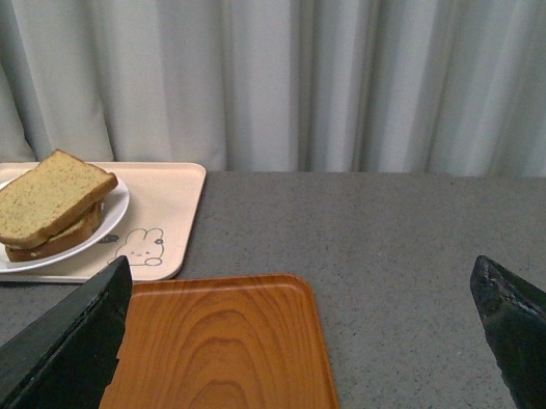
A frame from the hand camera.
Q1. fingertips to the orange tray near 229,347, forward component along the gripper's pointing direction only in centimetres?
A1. 18.8

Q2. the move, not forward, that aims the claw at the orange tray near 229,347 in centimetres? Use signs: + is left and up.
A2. +3.7, -28.0

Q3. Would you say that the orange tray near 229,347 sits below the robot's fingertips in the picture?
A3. yes

